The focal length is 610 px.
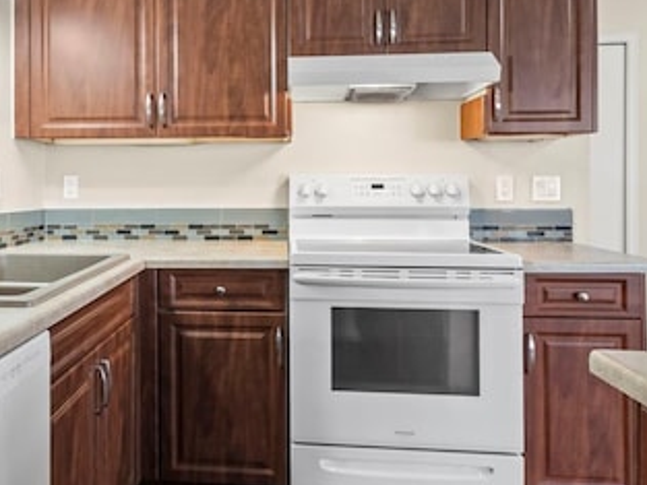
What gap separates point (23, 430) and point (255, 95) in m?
1.63

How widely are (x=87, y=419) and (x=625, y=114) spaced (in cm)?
348

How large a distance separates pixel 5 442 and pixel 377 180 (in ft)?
6.28

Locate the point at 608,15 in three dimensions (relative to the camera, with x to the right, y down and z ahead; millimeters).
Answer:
(1637, -1345, 3788)

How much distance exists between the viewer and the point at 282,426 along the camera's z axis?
2.23 metres

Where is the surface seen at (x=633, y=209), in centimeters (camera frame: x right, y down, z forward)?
(175, -21, 385)

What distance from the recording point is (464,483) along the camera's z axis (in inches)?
87.1

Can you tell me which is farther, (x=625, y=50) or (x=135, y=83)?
(x=625, y=50)

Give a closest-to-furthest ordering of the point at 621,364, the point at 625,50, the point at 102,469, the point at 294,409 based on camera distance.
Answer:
the point at 621,364 < the point at 102,469 < the point at 294,409 < the point at 625,50

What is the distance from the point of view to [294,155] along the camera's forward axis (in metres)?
2.76

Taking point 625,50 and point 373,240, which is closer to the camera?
point 373,240

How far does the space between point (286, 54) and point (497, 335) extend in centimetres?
131

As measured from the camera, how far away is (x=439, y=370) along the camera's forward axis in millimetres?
2209

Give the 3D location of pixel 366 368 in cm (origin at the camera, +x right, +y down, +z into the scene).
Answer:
(13, 43, 220)

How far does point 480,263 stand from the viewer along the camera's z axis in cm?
217

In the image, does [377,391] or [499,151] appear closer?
[377,391]

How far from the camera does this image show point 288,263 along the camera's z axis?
2.18 m

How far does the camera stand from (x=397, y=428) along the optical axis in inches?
86.2

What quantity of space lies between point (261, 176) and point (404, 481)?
1.36 meters

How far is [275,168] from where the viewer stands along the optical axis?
2766 millimetres

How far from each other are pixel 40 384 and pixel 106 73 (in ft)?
5.12

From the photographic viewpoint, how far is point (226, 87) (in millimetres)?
2417

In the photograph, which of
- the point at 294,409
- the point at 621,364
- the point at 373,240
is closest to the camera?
the point at 621,364
